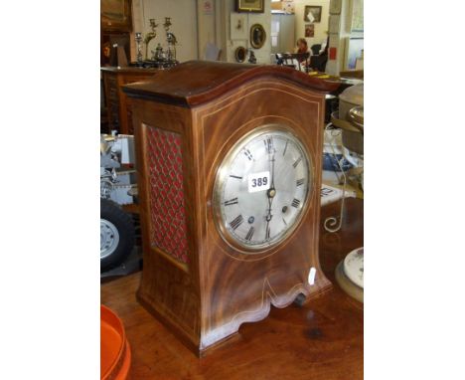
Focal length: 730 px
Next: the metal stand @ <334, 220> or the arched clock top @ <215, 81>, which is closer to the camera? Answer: arched clock top
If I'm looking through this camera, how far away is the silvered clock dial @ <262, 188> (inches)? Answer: 34.5
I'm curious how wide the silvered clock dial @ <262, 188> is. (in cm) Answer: 15.2
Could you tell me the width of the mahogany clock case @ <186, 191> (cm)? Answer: 21.3
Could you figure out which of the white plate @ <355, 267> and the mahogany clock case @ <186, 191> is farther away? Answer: white plate
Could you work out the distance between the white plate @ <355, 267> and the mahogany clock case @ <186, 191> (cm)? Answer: 29.1
